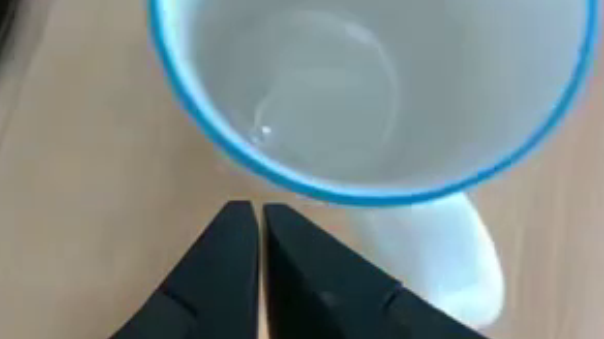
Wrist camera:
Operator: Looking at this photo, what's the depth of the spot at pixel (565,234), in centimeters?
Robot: 28.3 centimeters
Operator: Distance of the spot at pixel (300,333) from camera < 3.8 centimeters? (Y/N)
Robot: N
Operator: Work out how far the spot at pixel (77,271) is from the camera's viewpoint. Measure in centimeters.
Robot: 21.9 centimeters
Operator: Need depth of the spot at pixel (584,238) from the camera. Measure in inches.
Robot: 11.2 inches
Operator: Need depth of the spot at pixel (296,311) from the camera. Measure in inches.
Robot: 3.4 inches
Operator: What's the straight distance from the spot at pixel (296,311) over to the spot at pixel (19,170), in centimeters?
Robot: 16.4 centimeters
